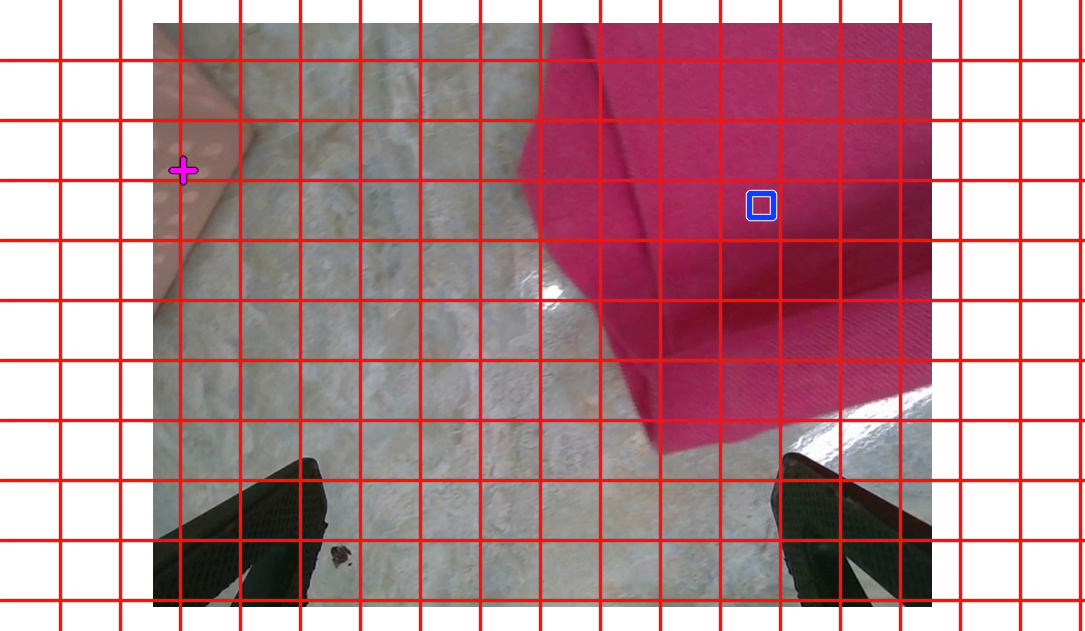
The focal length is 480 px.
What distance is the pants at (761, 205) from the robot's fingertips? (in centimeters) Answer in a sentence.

Distance from the claw tips to the pants at (761, 205) is estimated at 13.5 cm.

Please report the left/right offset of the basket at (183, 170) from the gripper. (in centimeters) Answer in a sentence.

The side offset from the fingertips to the basket at (183, 170) works out to 17.2 cm left.

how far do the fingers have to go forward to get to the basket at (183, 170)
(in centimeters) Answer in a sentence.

The remaining forward travel before the fingers are even with the basket at (183, 170) is 15.8 cm.

